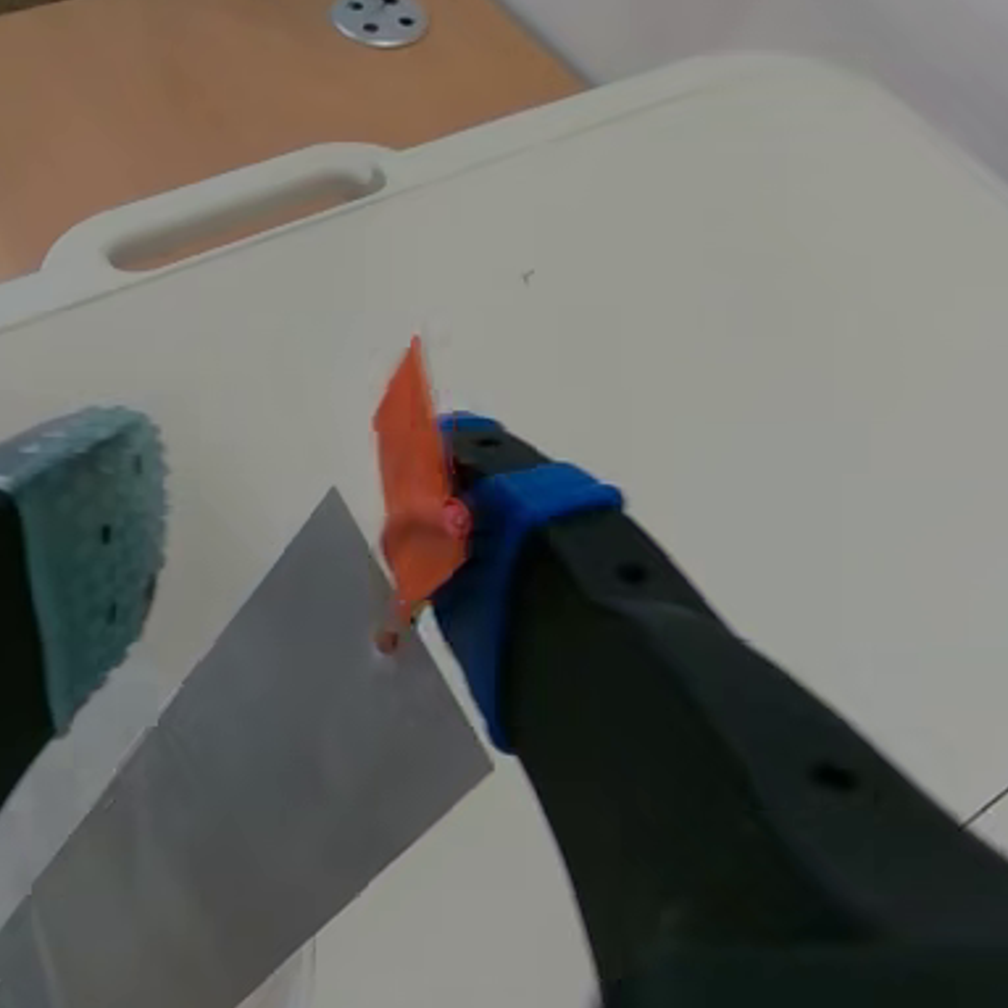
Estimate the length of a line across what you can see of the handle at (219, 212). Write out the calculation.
Real size ≈ 12.6 cm
Opposite edges: (43, 267), (390, 159)
Apparent size = √((390 − 43)² + (267 − 159)²) = 363 px
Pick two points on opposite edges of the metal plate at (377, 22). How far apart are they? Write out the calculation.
Real size ≈ 7.5 cm
Opposite edges: (332, 12), (428, 24)
Apparent size = √((428 − 332)² + (24 − 12)²) = 97 px
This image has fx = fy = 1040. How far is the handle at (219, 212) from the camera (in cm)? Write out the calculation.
Depth = focal length × real size / apparent size = 1040 × 12.6 / 363 = 36.1 cm
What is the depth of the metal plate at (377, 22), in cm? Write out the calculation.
Depth = focal length × real size / apparent size = 1040 × 7.5 / 97 = 80.4 cm
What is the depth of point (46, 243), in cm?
63.8
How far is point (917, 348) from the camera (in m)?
0.35
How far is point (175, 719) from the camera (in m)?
0.17
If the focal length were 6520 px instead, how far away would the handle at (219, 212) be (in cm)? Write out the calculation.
Depth = focal length × real size / apparent size = 6520 × 12.6 / 363 = 226.3 cm
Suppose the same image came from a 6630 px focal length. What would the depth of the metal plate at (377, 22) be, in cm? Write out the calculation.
Depth = focal length × real size / apparent size = 6630 × 7.5 / 97 = 512.6 cm
